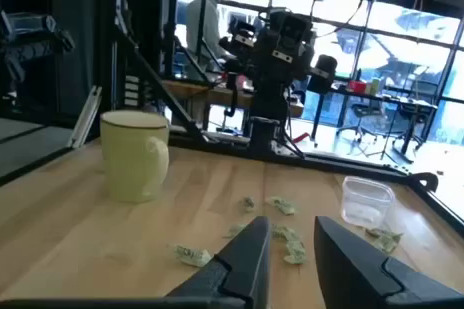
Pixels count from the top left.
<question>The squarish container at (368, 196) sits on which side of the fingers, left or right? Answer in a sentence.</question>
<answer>With respect to the fingers, the squarish container at (368, 196) is located on the right.</answer>
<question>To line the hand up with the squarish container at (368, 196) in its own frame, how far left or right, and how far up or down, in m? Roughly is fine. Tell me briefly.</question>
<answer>Go 0.15 m right and 0.16 m down.</answer>
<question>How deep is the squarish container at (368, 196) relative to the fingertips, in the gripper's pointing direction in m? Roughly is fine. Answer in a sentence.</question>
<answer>The along-axis distance from the fingertips to the squarish container at (368, 196) works out to 0.39 m.</answer>
